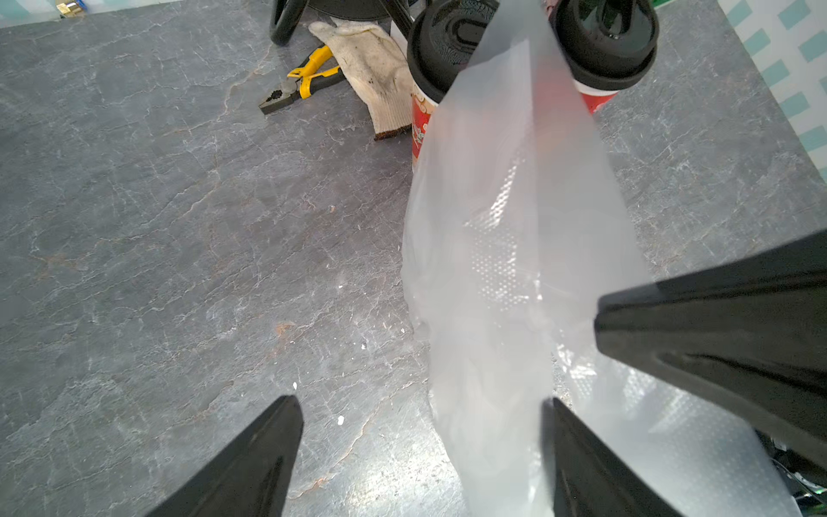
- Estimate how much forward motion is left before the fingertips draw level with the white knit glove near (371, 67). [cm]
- 38 cm.
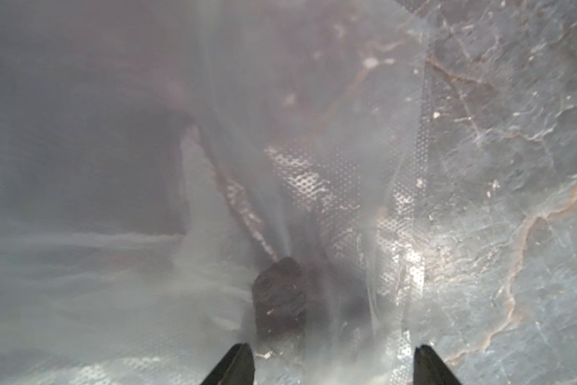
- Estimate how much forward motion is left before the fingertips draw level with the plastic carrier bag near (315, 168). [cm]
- 4 cm.
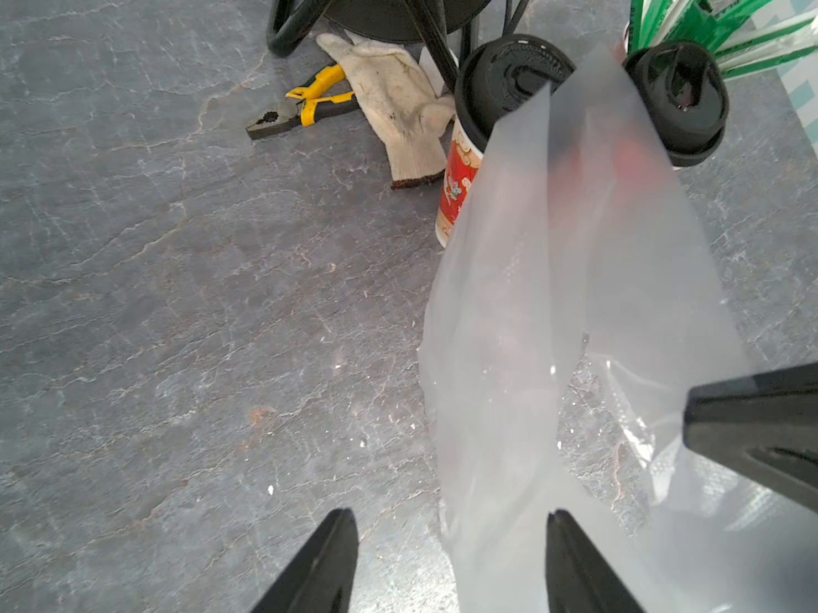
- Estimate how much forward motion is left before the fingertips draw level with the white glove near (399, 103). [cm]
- 40 cm.
